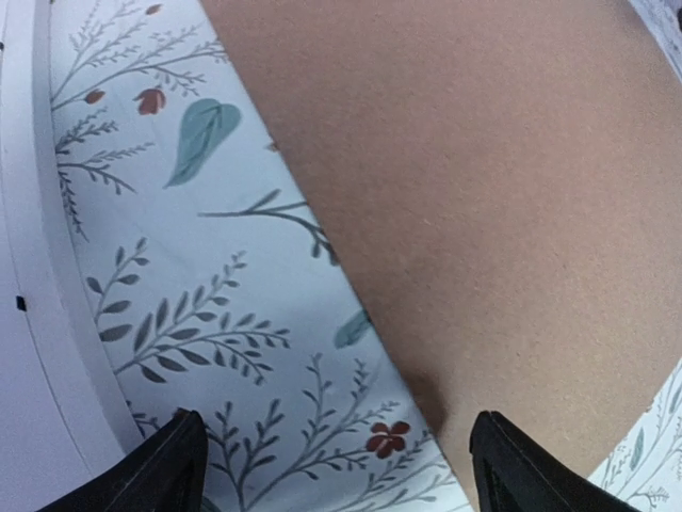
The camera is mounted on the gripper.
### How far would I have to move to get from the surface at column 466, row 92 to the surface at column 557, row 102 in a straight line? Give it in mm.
They're about 52 mm apart.

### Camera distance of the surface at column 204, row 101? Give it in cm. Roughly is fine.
Approximately 11 cm.

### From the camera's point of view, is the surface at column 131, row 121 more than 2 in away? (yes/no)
Yes

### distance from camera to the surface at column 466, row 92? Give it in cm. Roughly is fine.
Maybe 13 cm.

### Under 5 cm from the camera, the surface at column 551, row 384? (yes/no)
No

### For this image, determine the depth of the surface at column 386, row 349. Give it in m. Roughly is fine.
The depth is 0.11 m.

